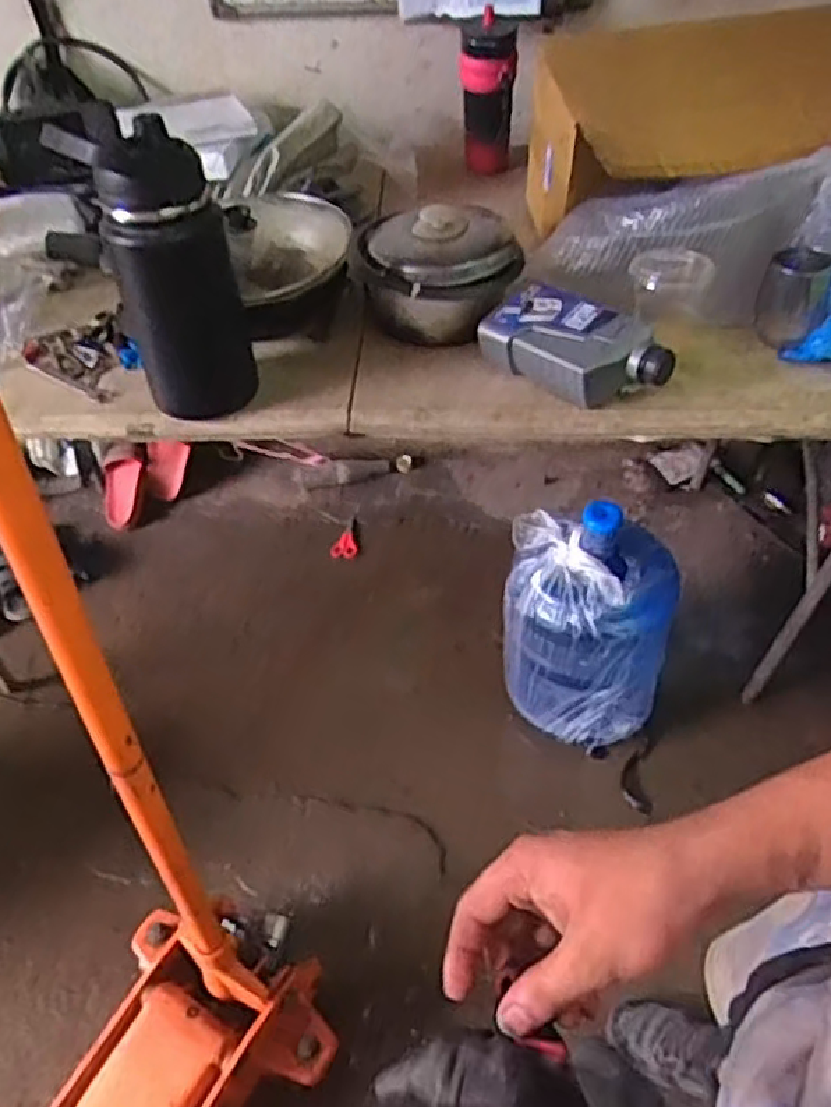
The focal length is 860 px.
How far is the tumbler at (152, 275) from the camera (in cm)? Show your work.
Endpoints: (108, 107), (178, 418)
Actual span ≈ 34.7 cm
Span in the image = √((178 - 108)² + (418 - 107)²) = 319 px
Depth = focal length × actual span / span in the image = 860 × 34.7 / 319 = 93.5 cm
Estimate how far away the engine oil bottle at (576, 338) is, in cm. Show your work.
Endpoints: (495, 307), (662, 386)
Actual span ≈ 21.6 cm
Span in the image = √((662 - 495)² + (386 - 307)²) = 185 px
Depth = focal length × actual span / span in the image = 860 × 21.6 / 185 = 100.4 cm
